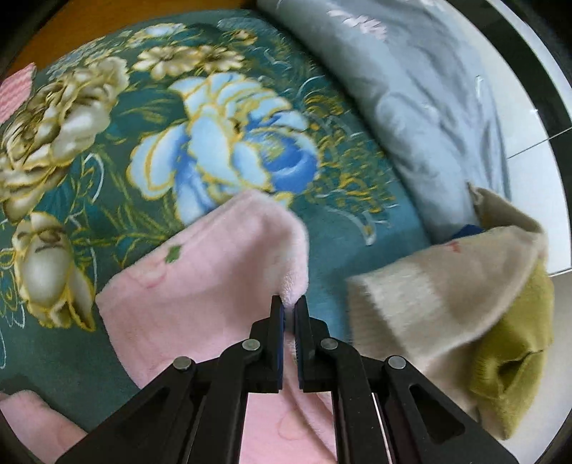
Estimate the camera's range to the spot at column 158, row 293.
approximately 0.119 m
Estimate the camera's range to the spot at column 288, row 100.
approximately 0.220 m
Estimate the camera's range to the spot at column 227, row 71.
approximately 0.192 m
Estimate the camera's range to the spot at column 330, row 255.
approximately 0.193 m
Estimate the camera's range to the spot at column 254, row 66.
approximately 0.210 m
